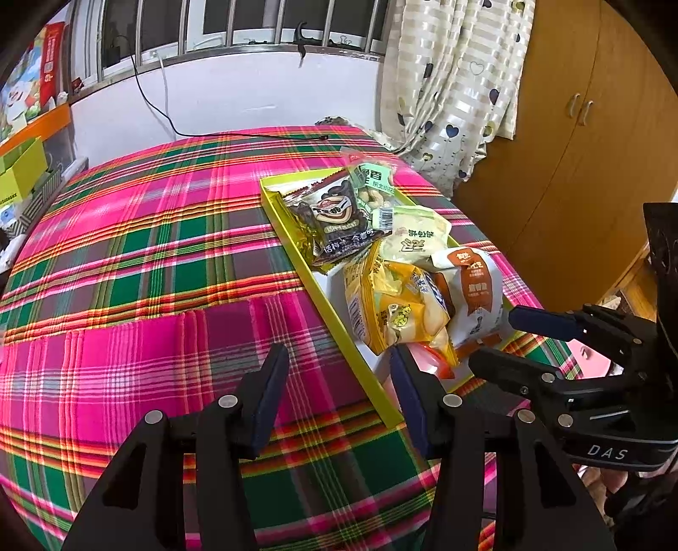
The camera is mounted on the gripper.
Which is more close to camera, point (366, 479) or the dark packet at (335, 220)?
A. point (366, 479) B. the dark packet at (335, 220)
A.
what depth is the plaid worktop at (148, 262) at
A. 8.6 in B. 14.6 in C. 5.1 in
A.
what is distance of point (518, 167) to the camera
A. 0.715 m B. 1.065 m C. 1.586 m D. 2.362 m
A.
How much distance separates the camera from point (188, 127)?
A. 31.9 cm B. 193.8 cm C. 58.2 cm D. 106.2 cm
C.
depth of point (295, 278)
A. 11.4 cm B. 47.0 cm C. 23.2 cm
C.
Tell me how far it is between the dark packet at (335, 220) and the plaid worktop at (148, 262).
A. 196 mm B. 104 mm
A.
